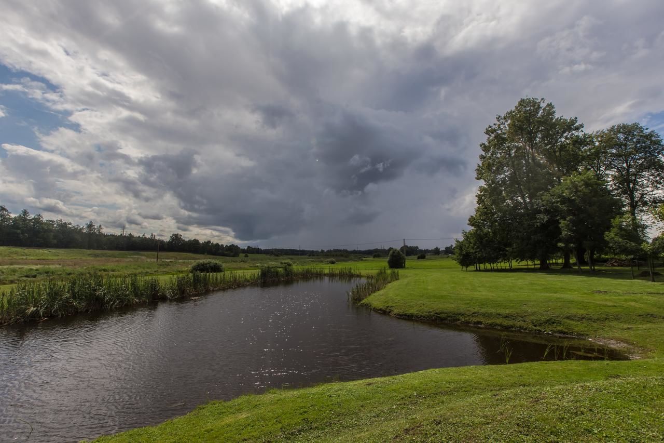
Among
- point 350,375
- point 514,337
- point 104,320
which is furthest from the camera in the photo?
point 104,320

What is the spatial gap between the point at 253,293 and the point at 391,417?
30369 millimetres

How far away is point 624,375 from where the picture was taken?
7391 mm

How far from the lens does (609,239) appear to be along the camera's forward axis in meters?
24.9

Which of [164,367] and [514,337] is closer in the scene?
[164,367]

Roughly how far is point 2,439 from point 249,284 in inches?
1382

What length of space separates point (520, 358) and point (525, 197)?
1344 inches

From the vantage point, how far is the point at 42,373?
11641 mm

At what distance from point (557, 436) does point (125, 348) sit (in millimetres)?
17181

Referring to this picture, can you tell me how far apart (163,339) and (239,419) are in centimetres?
1164

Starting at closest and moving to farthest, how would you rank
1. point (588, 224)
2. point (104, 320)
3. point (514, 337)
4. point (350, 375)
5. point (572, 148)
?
point (350, 375), point (514, 337), point (104, 320), point (588, 224), point (572, 148)

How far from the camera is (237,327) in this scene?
18.3 meters

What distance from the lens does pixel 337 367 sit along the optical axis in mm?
11633

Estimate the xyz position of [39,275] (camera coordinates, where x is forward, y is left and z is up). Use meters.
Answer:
(34.59, 34.41, -6.35)

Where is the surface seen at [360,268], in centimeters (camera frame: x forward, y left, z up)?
(6328, -620, -1017)

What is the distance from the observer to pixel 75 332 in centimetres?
1745

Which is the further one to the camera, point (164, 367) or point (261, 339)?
point (261, 339)

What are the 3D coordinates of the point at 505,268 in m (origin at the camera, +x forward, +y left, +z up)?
(48.50, -28.64, -7.71)

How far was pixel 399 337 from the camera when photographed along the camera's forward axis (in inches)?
607

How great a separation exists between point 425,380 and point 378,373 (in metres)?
3.11

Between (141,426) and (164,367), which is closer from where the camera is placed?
(141,426)

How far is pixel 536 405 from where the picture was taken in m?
4.84

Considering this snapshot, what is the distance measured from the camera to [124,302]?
2552 cm
